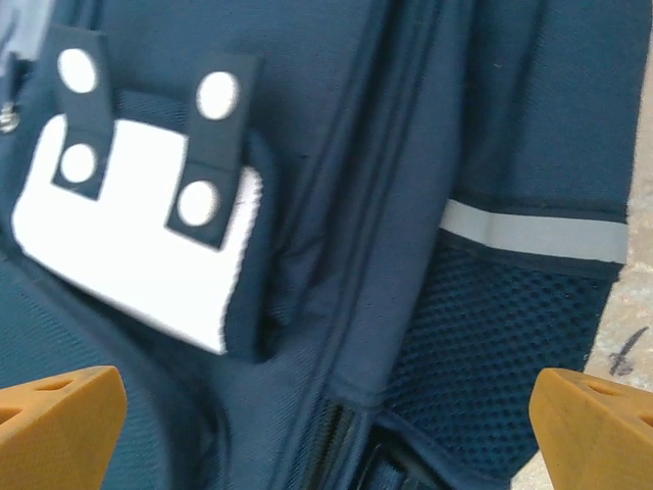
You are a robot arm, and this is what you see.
**Question:** Estimate the camera's range to the point at (38,230). Give it in m. Format: JSON
**Answer:** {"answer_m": 0.157}

**Question:** In this picture, how far from the camera is the point at (118,329) in m? Format: JSON
**Answer:** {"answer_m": 0.139}

**Question:** What's the depth to the point at (415,381) in m? Format: JSON
**Answer:** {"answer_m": 0.137}

